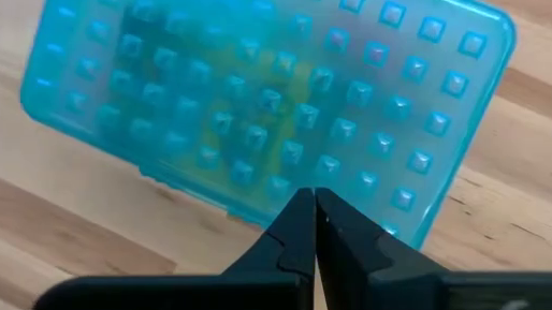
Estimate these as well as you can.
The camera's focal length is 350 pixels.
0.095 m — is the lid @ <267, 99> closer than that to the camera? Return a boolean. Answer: False
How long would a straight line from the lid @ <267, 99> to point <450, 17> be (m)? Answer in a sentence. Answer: My estimate is 0.082 m.
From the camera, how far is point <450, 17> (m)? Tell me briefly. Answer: 0.136 m.
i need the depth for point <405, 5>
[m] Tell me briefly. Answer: Estimated at 0.138 m.
